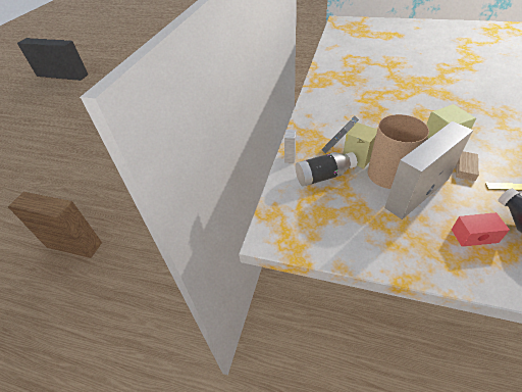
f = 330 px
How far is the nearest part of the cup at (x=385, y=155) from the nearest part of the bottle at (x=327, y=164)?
2.4 cm

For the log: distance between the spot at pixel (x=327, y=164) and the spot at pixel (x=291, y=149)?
8.7 cm

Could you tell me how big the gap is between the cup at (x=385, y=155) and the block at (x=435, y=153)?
0.6 cm

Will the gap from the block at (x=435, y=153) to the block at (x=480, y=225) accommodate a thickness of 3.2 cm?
yes

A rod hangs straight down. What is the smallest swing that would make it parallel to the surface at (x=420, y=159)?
90°

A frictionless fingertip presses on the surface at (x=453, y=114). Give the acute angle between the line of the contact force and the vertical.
0°

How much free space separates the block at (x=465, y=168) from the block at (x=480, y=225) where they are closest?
10.8 cm

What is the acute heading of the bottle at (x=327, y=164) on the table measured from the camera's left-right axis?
18°

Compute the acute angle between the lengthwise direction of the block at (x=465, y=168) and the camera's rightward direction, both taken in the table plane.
67°

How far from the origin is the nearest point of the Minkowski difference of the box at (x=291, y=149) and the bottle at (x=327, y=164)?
3.4 cm

